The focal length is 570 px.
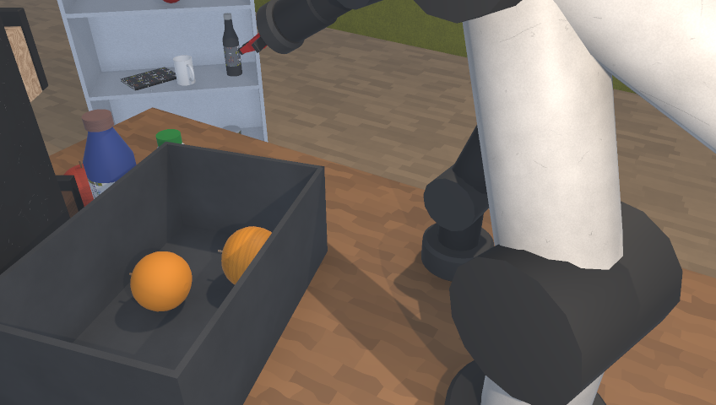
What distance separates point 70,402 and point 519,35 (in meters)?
0.43

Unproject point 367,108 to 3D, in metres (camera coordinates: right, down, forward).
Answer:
(0.046, -0.447, 2.700)

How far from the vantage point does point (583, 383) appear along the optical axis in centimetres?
32.8

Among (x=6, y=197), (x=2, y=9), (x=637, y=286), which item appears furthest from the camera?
(x=2, y=9)

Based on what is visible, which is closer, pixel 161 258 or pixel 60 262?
pixel 60 262

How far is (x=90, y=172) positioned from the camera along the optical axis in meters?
0.62

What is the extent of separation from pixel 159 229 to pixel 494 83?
489 mm

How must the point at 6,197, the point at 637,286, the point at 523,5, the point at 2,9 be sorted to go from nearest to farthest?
the point at 523,5 < the point at 637,286 < the point at 6,197 < the point at 2,9

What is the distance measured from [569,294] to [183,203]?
0.52m

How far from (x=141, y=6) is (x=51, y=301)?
168.2cm

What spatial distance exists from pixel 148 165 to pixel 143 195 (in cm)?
3.4

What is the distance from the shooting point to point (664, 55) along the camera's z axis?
0.896ft

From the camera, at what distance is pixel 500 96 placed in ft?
1.06

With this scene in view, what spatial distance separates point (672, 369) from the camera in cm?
54.7

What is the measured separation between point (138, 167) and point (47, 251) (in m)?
0.14

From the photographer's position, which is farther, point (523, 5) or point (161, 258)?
point (161, 258)

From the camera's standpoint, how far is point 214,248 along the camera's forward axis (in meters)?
0.69

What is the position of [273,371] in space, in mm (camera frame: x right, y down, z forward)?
(-81, 162, 544)

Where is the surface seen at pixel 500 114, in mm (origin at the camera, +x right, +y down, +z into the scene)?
(82, -51, 327)

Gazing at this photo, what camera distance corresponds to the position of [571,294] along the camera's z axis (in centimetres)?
32.7

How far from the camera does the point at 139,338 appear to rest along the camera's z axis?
57.4cm

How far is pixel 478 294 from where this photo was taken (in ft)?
1.23
